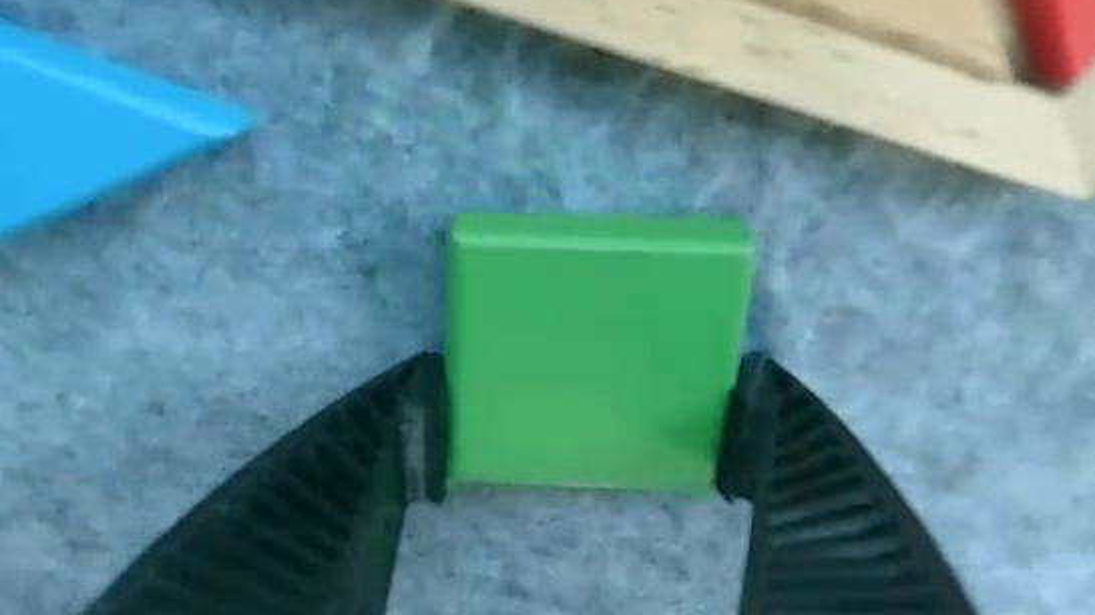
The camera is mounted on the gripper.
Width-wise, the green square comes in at 3.4 cm.
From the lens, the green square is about 10.5 cm away.
